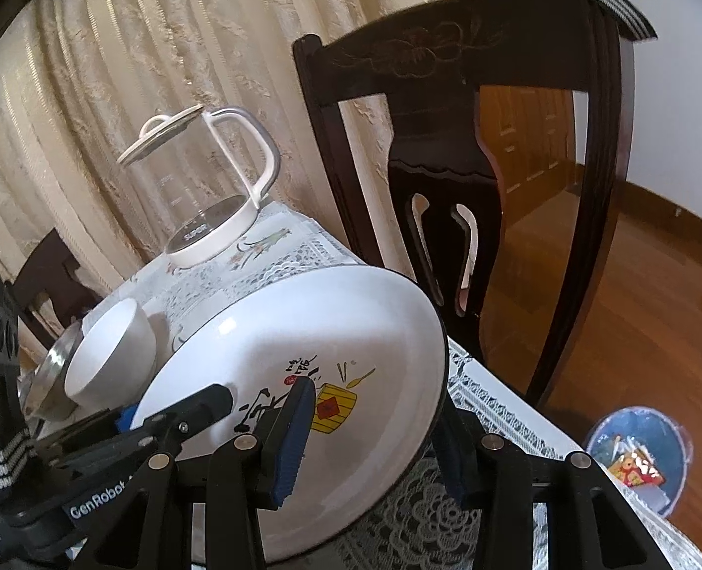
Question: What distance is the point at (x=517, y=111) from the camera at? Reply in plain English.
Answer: 107.0 centimetres from the camera.

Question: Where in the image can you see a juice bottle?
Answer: There isn't a juice bottle in this view.

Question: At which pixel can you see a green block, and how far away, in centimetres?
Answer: I can't spot any green block.

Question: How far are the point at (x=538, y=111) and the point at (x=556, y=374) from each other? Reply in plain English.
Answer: About 145.6 centimetres apart.

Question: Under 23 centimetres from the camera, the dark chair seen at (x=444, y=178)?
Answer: no

